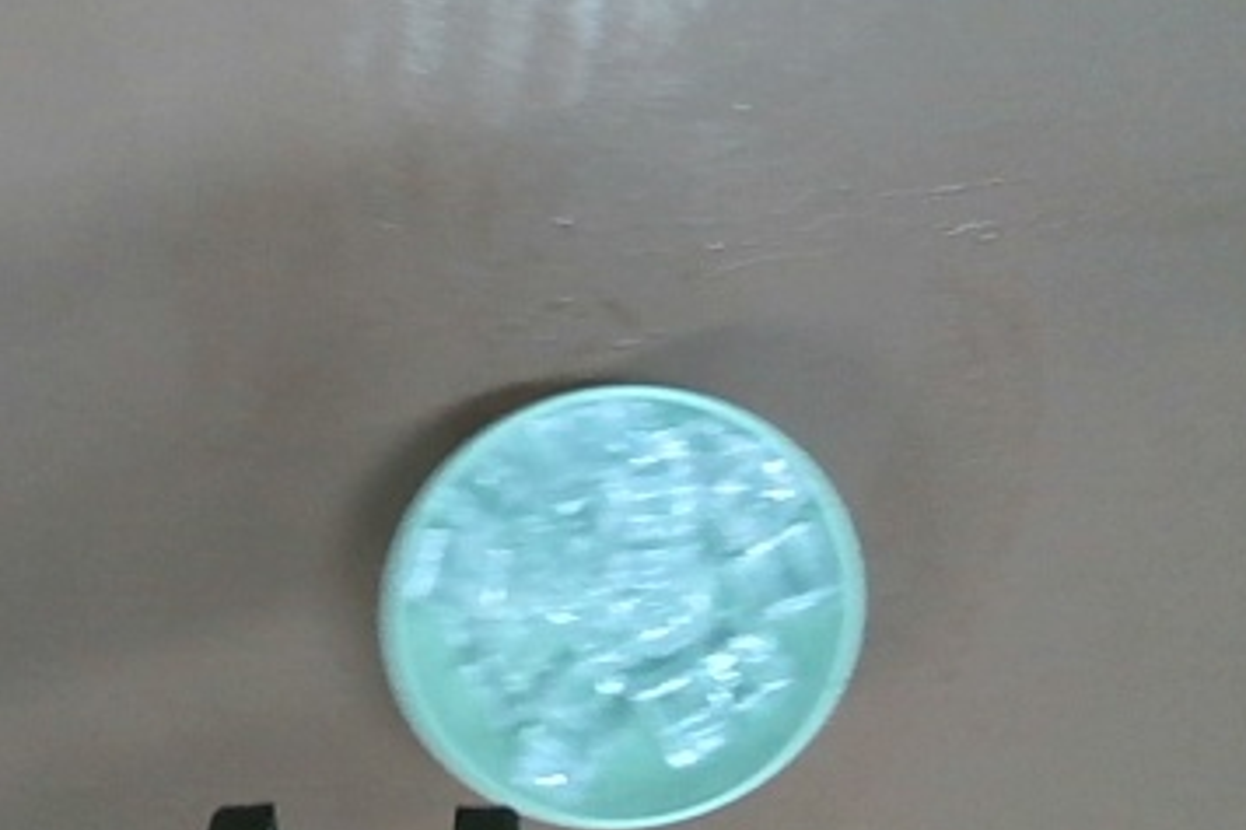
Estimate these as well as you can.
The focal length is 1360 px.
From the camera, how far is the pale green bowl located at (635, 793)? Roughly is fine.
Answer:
About 16 in.
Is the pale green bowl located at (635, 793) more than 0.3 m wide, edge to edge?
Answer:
No.
